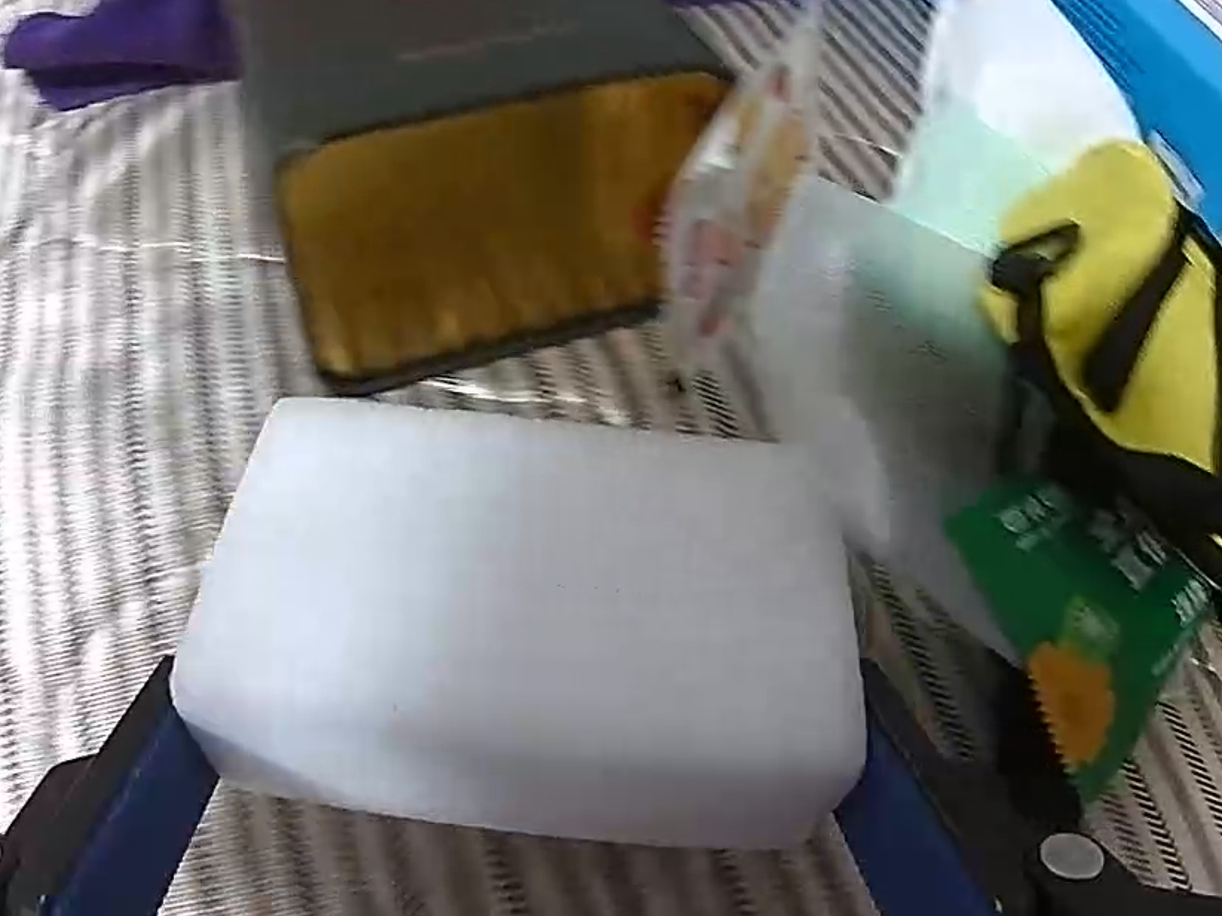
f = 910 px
### A curtain drawn across the picture starting from the right side would cover which first, the green packet located at (1098, 607) or the white foam block located at (446, 615)?
[a] the green packet
[b] the white foam block
[a]

### In a selfie-style mirrored version of this photo, is the green packet located at (1098, 607) on the right side?
[a] yes
[b] no
[b]

